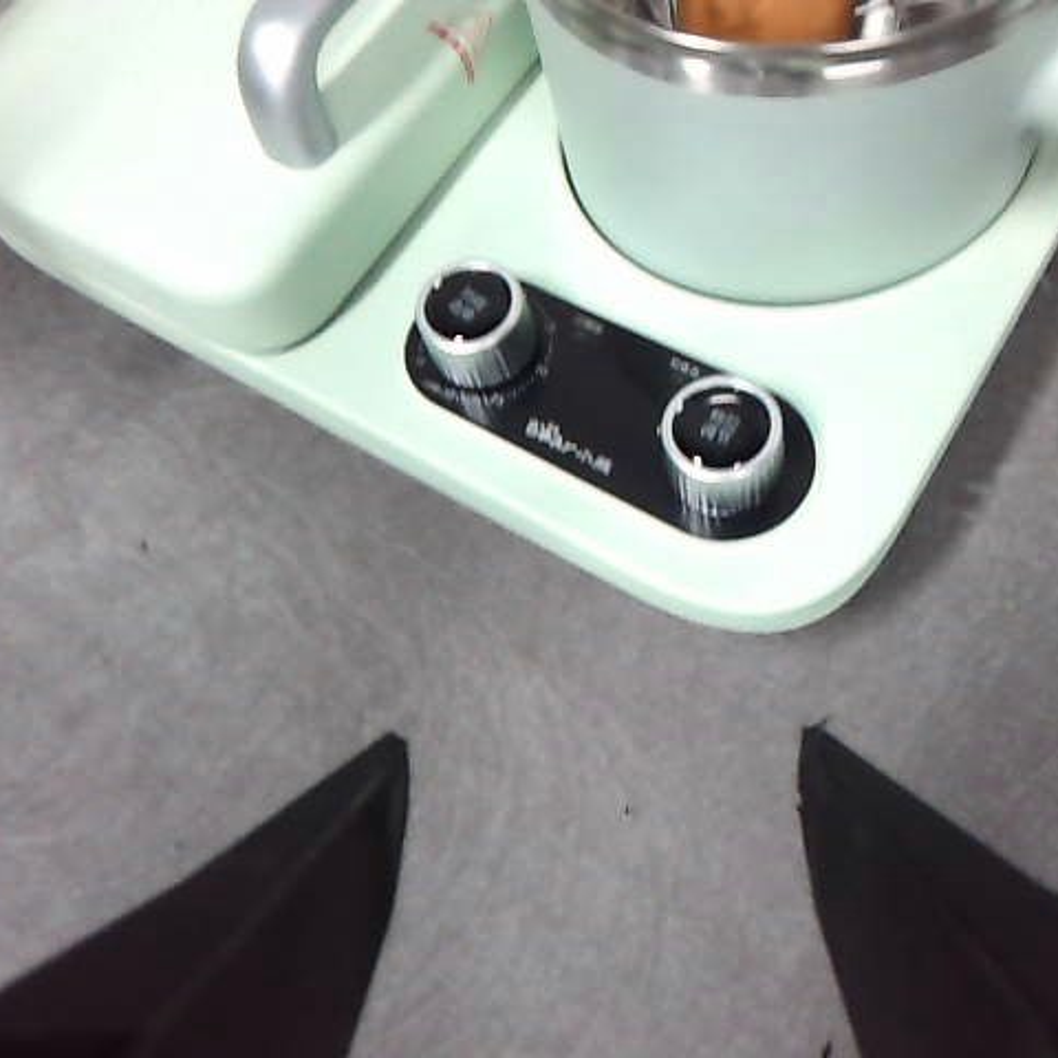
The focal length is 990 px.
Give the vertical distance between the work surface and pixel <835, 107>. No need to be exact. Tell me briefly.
Measured up from the work surface, pixel <835, 107> is at 5 inches.
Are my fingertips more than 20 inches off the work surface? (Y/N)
N
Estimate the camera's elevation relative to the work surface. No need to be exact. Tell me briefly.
The camera is 12 inches above the work surface.
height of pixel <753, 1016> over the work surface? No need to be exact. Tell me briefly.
Relative to the work surface, the height of pixel <753, 1016> is 0 inches.
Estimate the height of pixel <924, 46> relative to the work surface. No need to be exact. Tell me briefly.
Pixel <924, 46> is 6 inches above the work surface.
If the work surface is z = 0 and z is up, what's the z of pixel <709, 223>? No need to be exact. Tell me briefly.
Relative to the work surface, the height of pixel <709, 223> is 3 inches.
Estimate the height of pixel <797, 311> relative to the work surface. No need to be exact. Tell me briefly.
Relative to the work surface, the height of pixel <797, 311> is 2 inches.
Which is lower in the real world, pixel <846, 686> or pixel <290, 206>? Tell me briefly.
Of pixel <846, 686> and pixel <290, 206>, pixel <846, 686> is lower.
